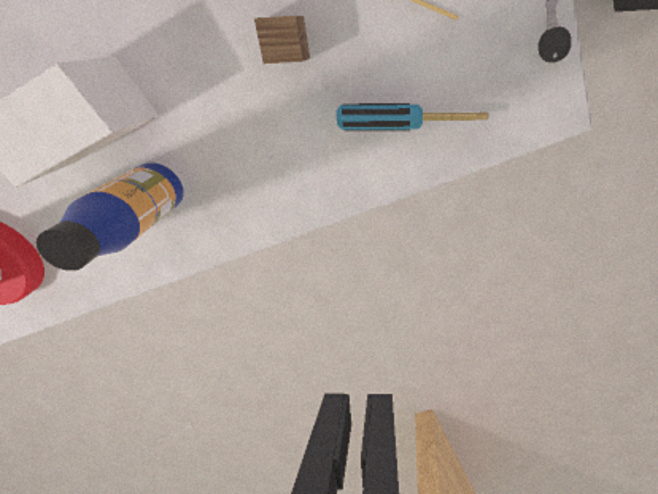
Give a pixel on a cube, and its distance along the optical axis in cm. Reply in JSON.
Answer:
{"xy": [282, 38], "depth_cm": 29.8}

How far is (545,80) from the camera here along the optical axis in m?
0.30

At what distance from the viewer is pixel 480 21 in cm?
29.1

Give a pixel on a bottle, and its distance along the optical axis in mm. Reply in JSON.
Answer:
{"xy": [110, 216], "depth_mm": 316}

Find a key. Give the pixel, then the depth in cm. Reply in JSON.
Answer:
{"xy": [553, 35], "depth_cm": 28.3}

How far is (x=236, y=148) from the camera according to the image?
1.220 ft

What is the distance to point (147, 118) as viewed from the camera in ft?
1.16

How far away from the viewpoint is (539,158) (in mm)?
940

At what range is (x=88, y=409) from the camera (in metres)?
1.63

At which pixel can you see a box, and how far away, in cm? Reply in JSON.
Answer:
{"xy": [58, 118], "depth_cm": 31.9}

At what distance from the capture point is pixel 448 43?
0.992 feet

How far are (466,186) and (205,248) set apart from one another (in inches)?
30.14

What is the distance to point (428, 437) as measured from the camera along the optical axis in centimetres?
131.0

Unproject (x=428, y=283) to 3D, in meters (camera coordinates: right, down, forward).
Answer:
(0.300, 0.107, 1.161)

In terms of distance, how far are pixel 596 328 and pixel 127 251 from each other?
126.6cm

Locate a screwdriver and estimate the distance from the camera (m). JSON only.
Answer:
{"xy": [393, 116], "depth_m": 0.316}

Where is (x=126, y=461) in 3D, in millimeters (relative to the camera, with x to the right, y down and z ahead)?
(-759, 840, 1758)
